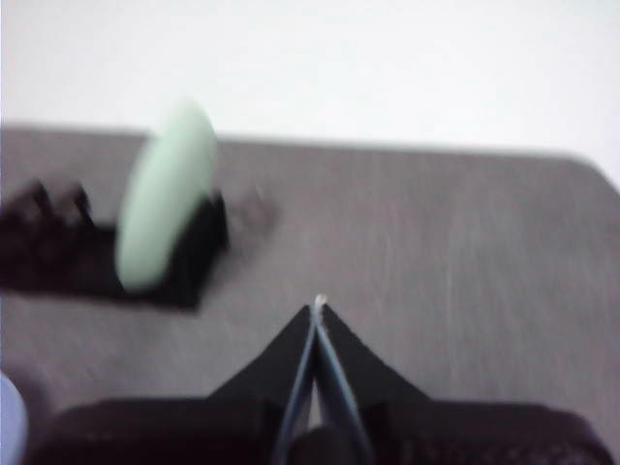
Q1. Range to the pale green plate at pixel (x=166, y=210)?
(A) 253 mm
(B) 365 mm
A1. B

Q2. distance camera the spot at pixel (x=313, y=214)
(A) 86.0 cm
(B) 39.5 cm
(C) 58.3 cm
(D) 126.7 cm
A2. C

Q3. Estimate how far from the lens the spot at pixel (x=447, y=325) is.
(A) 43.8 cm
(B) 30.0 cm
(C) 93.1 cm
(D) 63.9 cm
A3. A

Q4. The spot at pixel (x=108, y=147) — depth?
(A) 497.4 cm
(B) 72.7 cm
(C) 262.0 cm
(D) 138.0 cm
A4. B

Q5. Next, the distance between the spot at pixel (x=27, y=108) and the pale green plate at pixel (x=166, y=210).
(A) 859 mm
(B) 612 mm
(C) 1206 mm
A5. B

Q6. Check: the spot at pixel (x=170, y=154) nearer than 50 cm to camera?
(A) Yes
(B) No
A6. A

